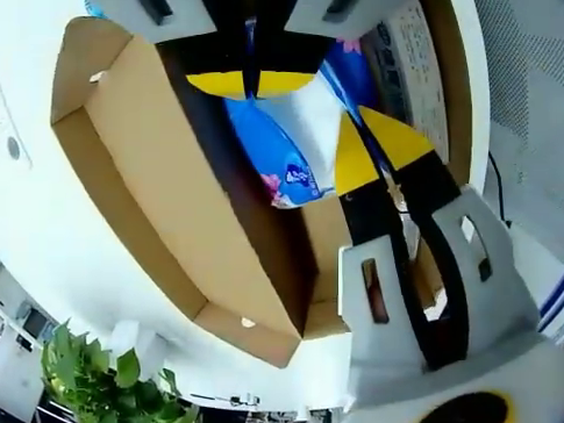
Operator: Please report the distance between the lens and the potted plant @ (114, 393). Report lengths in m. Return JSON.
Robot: {"estimate_m": 0.264}
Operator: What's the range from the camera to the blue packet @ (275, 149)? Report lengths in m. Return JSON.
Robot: {"estimate_m": 0.140}
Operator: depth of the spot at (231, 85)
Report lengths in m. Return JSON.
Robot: {"estimate_m": 0.088}
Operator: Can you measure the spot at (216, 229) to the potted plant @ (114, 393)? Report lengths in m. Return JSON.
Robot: {"estimate_m": 0.406}
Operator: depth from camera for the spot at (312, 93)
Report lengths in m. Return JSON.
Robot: {"estimate_m": 0.121}
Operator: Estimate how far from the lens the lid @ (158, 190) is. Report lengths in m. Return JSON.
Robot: {"estimate_m": 0.176}
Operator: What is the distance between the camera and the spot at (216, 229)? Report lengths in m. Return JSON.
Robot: {"estimate_m": 0.165}
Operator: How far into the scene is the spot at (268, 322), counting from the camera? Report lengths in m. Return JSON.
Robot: {"estimate_m": 0.247}
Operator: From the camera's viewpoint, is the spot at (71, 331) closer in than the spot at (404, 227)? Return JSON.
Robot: {"estimate": false}
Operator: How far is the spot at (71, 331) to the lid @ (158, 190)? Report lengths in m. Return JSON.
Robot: {"estimate_m": 0.929}
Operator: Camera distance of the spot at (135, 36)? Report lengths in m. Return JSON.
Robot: {"estimate_m": 0.083}
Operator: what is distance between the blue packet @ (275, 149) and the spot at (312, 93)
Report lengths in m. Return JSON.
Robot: {"estimate_m": 0.039}
